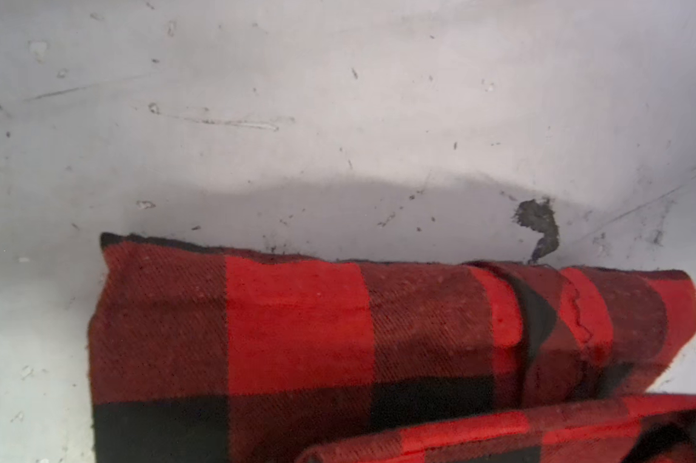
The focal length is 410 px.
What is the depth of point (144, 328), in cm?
10.5
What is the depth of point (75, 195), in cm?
11.6
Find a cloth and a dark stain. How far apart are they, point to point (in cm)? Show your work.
Cloth: pixel (458, 382), depth ~ 12.8 cm
Dark stain: pixel (535, 213), depth ~ 18.0 cm
Gap across the image ~ 7.7 cm
Depth gap = 18.0 - 12.8 = 5.2 cm
Straight-line distance = sqrt(gap across the image**2 + depth gap**2) = sqrt(7.7**2 + 5.2**2) = 9.3 cm
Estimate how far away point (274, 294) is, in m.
0.113
